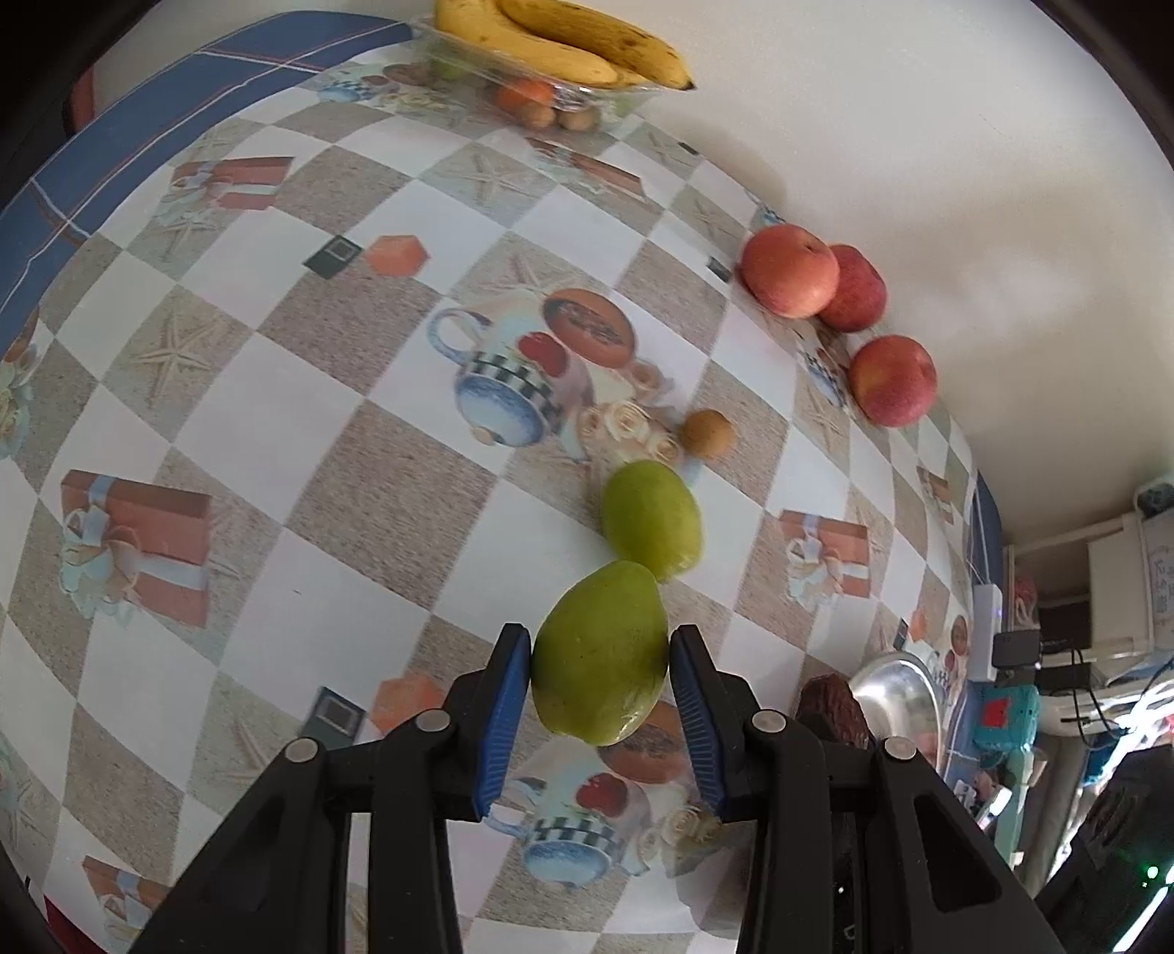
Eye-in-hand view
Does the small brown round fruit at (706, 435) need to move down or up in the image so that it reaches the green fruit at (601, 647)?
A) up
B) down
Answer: B
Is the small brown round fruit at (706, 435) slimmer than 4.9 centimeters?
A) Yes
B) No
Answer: A
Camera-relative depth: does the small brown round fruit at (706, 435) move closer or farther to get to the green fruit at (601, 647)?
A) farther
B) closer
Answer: B
